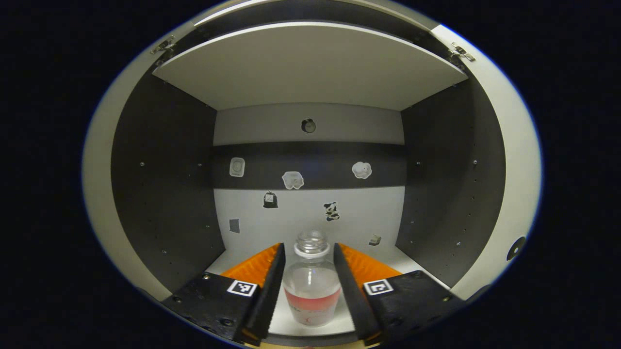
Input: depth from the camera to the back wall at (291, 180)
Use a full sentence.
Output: The z-distance from the camera to the back wall at (291, 180) is 31.7 cm.
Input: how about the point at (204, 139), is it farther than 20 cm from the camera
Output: yes
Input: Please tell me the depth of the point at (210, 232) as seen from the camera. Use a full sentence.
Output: From the lens, the point at (210, 232) is about 28.7 cm away.
